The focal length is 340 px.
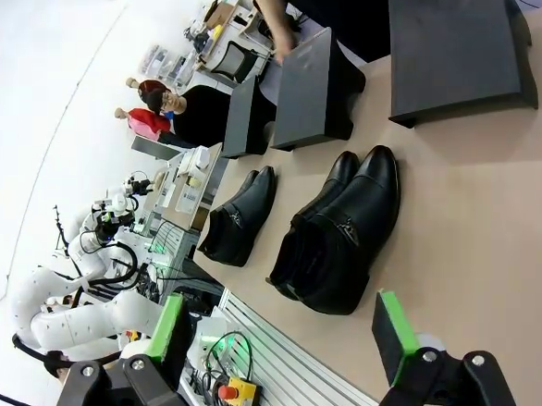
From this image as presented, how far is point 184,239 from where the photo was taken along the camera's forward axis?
6.832 ft

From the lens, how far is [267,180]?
2.741 ft

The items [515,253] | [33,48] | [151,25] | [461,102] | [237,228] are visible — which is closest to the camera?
[515,253]

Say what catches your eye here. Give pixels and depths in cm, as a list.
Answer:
- aluminium rail (278, 352): 80.3 cm

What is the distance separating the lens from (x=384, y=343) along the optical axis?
130 millimetres

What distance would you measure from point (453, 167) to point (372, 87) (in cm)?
30.4

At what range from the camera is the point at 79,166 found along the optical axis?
4.564m

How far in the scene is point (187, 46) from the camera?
544.9 centimetres

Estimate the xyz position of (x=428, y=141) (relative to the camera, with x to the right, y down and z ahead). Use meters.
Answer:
(0.238, -0.095, 0.462)

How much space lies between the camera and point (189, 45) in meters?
5.462

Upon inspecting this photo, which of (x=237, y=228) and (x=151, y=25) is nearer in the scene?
(x=237, y=228)

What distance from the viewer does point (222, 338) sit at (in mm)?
1005

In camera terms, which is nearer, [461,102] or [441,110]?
[461,102]

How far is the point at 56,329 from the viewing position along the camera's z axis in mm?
742

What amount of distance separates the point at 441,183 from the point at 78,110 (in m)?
5.371

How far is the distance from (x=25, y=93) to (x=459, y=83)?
553.0cm

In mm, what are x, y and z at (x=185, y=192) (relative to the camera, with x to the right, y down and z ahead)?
(-596, -72, 2280)

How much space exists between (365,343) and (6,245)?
17.418 feet
